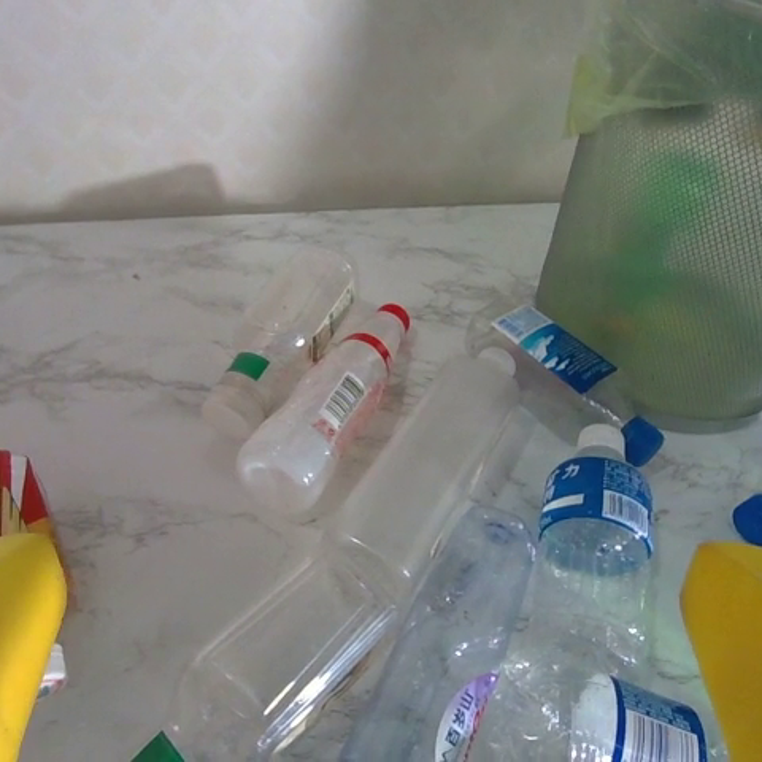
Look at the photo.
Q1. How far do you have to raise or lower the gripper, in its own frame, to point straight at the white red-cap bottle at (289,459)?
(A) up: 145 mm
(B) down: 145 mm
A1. (B) down: 145 mm

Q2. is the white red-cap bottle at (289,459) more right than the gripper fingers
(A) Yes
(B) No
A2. (B) No

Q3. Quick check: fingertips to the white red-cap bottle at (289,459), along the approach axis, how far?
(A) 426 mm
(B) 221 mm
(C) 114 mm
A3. (B) 221 mm

